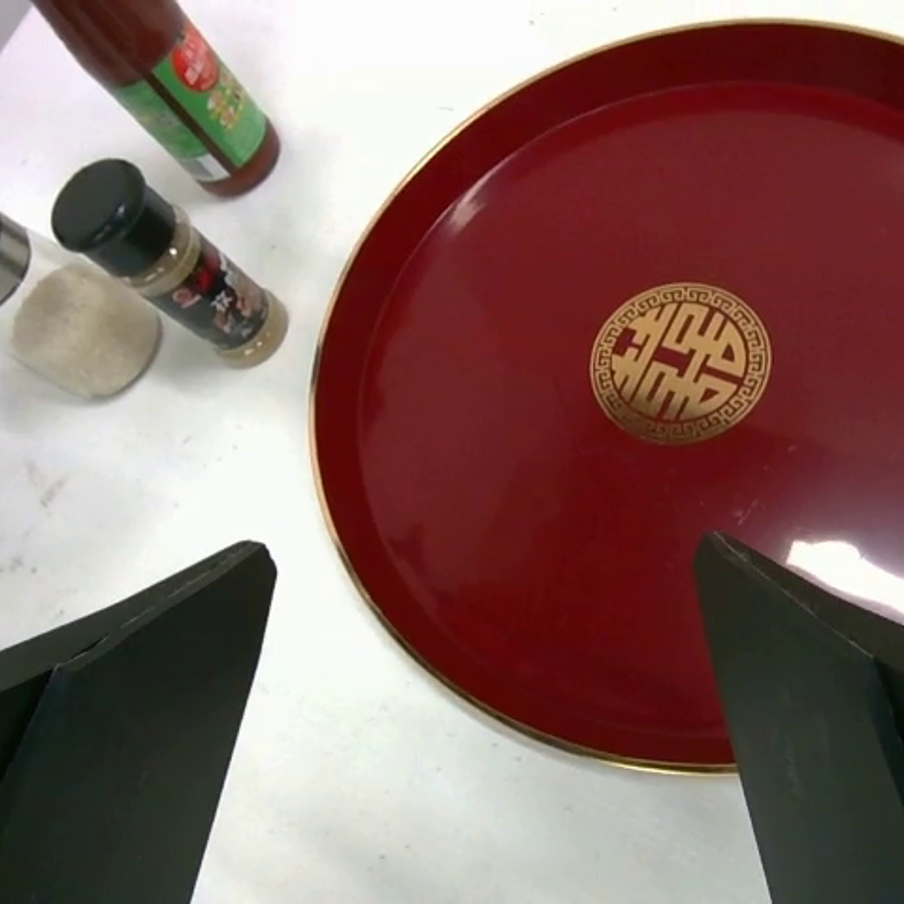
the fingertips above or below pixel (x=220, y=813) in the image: above
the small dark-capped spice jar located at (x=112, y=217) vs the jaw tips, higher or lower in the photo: higher
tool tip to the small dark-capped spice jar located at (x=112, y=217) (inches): 9
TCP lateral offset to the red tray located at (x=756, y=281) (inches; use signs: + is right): 4
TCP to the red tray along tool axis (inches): 6
